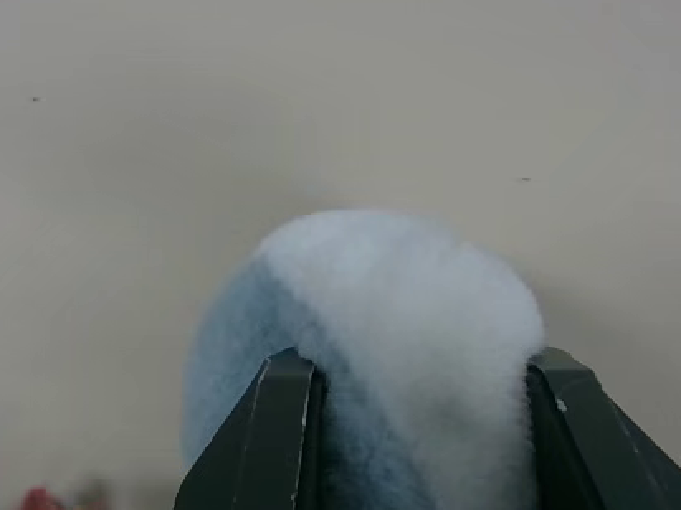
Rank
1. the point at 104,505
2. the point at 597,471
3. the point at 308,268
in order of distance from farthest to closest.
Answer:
1. the point at 104,505
2. the point at 308,268
3. the point at 597,471

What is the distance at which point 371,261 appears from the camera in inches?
3.46

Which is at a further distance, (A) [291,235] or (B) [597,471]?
(A) [291,235]

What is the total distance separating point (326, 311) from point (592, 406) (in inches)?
1.32

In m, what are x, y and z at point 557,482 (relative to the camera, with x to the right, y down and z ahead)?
(0.023, 0.024, 0.069)

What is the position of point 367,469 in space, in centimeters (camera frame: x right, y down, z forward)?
(0.3, 2.5, 7.5)

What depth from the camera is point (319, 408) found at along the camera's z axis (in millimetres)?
75

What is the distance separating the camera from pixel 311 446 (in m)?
0.068

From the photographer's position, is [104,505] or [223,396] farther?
[104,505]

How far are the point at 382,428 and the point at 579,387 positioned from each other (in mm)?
23

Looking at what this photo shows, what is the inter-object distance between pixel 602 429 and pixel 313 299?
0.038m

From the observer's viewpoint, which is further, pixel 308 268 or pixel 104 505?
pixel 104 505

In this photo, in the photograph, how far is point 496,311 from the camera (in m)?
0.083

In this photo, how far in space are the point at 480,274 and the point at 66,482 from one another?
10.8 centimetres

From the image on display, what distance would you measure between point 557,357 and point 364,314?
2.5cm

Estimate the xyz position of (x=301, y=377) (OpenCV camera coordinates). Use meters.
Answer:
(-0.005, 0.014, 0.076)

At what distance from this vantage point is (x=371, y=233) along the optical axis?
92 mm

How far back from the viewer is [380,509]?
2.93 inches

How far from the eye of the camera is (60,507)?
0.137 meters

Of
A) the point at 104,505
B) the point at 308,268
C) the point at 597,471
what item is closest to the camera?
the point at 597,471

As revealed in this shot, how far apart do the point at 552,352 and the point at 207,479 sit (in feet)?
0.150

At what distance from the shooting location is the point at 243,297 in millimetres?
97

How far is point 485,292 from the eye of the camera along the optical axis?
8.4cm
